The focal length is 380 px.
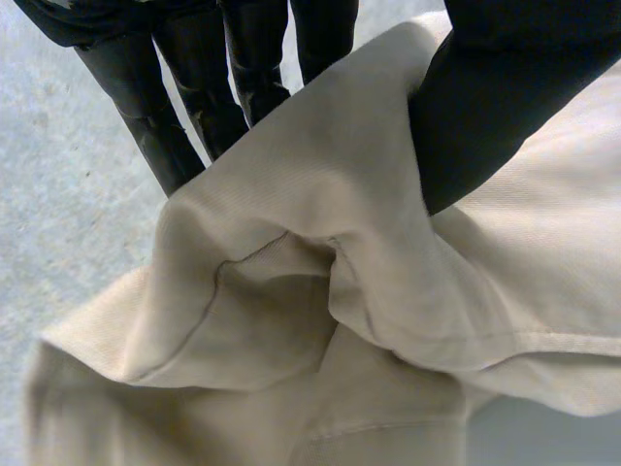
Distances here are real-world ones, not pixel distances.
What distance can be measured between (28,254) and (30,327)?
0.314 feet

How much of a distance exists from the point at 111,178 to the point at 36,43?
19.0 centimetres

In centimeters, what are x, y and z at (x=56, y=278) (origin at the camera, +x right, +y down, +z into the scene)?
(-34.2, 5.6, 50.7)

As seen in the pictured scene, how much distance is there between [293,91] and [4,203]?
0.454 m

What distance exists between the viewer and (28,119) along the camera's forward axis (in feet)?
1.604

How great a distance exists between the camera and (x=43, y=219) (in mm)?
498

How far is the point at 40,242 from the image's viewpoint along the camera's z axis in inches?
19.57

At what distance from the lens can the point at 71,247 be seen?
514mm

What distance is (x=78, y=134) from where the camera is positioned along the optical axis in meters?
0.515

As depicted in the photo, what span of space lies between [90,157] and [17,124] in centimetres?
8.8

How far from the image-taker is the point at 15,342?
0.487 m

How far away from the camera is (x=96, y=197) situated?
527mm

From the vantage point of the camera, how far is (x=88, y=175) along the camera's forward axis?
52.2 cm

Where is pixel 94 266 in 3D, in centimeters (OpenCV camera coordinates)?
(-30.2, 4.2, 52.8)

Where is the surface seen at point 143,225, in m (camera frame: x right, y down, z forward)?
(-0.247, -0.016, 0.556)

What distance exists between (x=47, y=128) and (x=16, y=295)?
22.1cm

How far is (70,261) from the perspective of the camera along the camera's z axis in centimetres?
51.4

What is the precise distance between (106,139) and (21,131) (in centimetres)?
9.6
